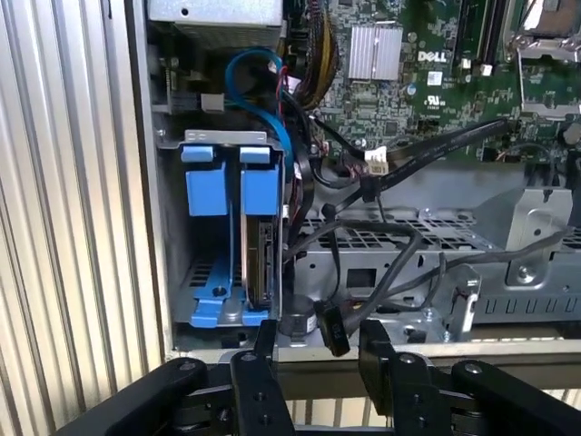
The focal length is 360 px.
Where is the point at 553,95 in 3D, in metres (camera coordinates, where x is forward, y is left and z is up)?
(0.336, -0.249, 0.119)

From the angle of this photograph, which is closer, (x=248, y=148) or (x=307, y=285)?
(x=248, y=148)

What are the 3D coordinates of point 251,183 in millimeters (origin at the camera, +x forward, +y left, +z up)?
(203, 22, 21)

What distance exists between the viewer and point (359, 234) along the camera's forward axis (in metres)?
0.320

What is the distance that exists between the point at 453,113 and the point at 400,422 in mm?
320

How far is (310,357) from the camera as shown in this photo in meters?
0.228

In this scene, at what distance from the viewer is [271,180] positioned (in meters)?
0.204

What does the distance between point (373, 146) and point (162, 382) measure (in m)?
0.291

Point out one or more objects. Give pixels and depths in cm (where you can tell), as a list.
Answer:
- loose black connector [330, 329]
- disk [263, 263]: 22.7 cm
- perforated cage [398, 242]: 30.8 cm
- blue cable [231, 80]
- motherboard [427, 64]: 31.8 cm

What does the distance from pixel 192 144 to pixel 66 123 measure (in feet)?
0.685

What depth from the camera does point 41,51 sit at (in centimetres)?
30.9

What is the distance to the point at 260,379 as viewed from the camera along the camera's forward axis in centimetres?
9.9

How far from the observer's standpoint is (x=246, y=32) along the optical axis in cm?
18.4

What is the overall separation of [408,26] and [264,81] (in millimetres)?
147

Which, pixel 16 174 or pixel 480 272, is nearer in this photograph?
pixel 480 272

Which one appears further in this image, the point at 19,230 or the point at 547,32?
the point at 19,230

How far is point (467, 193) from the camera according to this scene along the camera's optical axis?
0.375 m

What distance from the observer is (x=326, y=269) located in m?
0.287
